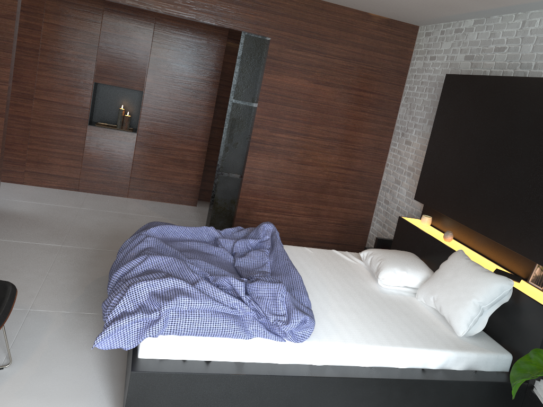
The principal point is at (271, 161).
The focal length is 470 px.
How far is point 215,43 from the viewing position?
5554 mm

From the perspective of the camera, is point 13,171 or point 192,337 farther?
point 13,171

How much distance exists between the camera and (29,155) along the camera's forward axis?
17.4 ft

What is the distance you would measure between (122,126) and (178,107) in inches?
27.5

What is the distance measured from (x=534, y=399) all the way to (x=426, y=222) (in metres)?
1.56

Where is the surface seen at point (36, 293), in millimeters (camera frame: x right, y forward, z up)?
(-1566, 3120, -881)

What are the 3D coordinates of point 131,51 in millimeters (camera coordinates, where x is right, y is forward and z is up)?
(-1596, 5349, 1264)

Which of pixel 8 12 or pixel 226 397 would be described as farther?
pixel 8 12

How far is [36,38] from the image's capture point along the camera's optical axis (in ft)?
16.7

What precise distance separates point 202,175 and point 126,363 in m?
3.38

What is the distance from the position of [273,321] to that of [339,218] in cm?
285

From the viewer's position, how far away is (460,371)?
258cm

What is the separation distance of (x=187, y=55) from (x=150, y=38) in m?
0.46

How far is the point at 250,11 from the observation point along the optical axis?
438cm

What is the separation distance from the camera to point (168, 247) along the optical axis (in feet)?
9.31

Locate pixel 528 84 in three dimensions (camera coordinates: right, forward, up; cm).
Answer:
(169, 307, 51)

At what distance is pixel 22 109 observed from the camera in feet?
17.0

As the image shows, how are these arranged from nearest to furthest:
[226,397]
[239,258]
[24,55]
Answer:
[226,397]
[239,258]
[24,55]

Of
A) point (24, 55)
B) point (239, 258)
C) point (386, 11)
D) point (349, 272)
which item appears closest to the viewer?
point (239, 258)

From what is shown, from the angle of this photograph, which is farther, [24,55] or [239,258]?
[24,55]

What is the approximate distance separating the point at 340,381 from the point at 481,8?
290 centimetres

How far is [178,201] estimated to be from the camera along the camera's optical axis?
583cm

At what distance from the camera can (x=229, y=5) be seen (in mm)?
4320
